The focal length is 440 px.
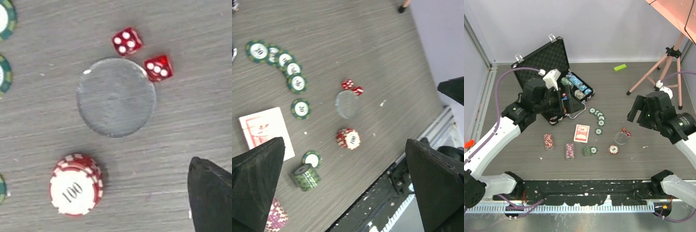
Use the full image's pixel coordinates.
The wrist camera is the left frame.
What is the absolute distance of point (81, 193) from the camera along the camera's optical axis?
346mm

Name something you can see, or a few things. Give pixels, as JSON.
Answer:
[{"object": "clear round disc", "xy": [116, 97]}]

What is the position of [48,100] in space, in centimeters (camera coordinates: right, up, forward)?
(-5.8, 1.3, 37.1)

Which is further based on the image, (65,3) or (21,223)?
(21,223)

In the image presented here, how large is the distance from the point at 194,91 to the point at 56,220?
162 millimetres

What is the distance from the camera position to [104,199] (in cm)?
37.2

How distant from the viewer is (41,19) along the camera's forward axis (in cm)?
36.3

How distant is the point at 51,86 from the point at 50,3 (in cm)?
6.8

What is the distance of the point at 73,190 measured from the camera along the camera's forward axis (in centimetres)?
34.7

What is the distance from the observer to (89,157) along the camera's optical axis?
14.53 inches

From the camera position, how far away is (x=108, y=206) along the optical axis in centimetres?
37.2

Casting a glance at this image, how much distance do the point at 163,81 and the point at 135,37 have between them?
41mm

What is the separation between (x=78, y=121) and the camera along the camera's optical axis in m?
0.367

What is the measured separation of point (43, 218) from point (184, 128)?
14.7 cm

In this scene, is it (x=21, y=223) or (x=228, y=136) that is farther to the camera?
(x=21, y=223)

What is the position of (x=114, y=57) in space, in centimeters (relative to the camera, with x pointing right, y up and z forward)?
(-0.2, 4.6, 35.3)

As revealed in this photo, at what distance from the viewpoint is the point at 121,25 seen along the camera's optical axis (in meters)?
0.348

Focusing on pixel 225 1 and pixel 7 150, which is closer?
pixel 225 1
